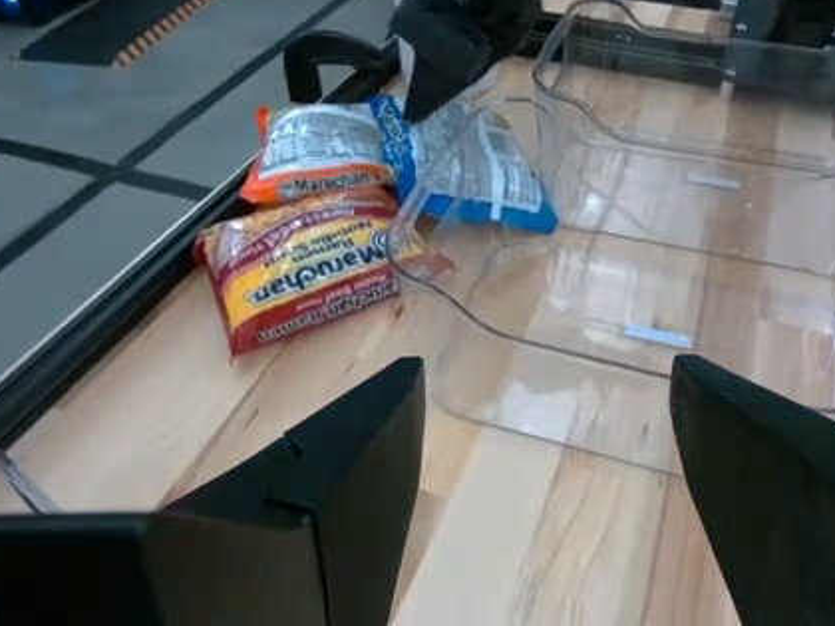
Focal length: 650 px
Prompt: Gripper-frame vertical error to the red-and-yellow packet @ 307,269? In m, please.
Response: down by 0.079 metres

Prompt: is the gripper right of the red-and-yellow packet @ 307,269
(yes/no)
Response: yes

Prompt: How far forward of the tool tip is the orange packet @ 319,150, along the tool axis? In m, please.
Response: 0.378 metres

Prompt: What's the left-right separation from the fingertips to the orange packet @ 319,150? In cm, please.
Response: left by 13.5 centimetres

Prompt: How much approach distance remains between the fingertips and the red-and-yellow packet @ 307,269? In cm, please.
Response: 28.3 centimetres

